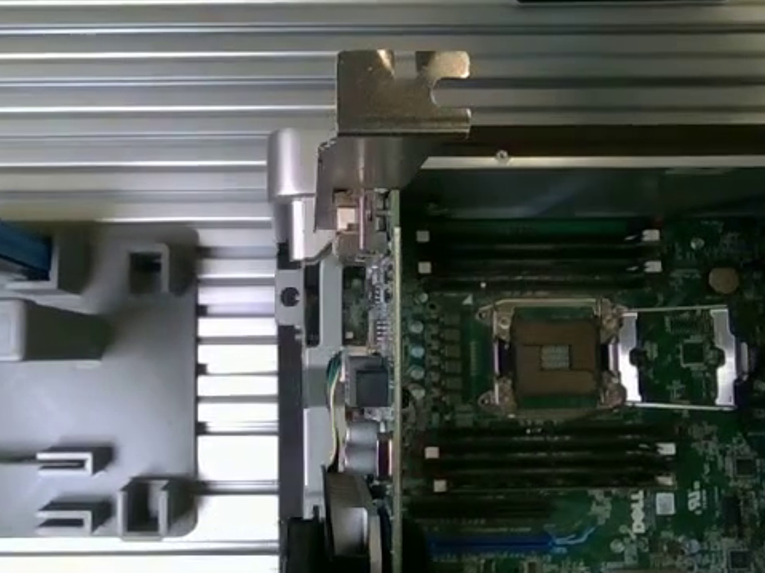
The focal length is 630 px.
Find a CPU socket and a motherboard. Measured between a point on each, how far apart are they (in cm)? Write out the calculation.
CPU socket: pixel (553, 356), depth ≈ 40.8 cm
Motherboard: pixel (585, 441), depth ≈ 40.2 cm
Difference in the image plane ≈ 5.7 cm
Depth difference = 40.8 - 40.2 = 0.6 cm
Distance = sqrt(difference in the image plane^2 + depth difference^2) = sqrt(5.7^2 + 0.6^2) = 5.7 cm
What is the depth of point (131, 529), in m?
0.380
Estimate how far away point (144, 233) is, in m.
0.433
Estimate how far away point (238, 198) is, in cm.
43.8
